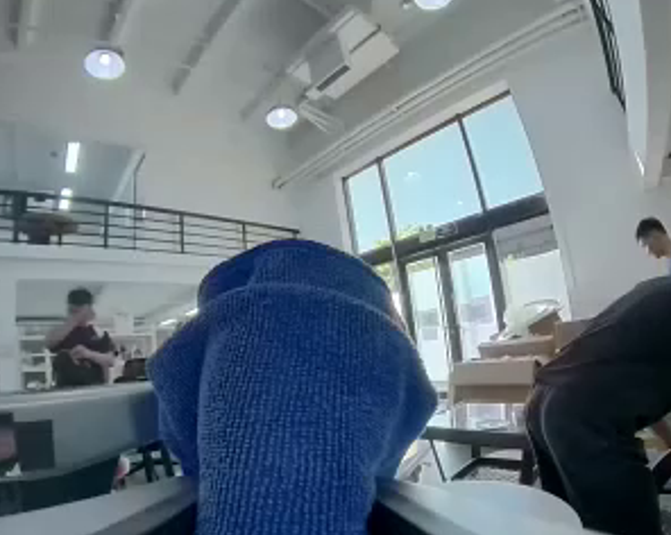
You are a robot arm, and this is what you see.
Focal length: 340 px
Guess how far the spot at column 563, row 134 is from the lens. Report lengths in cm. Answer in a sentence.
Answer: The spot at column 563, row 134 appears at a camera distance of 421.8 centimeters.
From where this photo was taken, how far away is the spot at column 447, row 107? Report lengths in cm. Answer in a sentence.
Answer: Relative to the camera, the spot at column 447, row 107 sits at a depth of 539.2 centimeters.
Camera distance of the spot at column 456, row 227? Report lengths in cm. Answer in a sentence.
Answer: The camera is separated from the spot at column 456, row 227 by 553.1 centimeters.
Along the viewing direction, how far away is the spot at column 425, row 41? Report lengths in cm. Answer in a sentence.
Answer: Measured from the camera, the spot at column 425, row 41 is 519.0 centimeters away.
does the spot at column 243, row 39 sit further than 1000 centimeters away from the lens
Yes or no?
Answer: no
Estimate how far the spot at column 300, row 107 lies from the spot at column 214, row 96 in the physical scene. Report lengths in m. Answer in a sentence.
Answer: Measured in 3D, the distance from the spot at column 214, row 96 to the spot at column 300, row 107 is 1.877 meters.
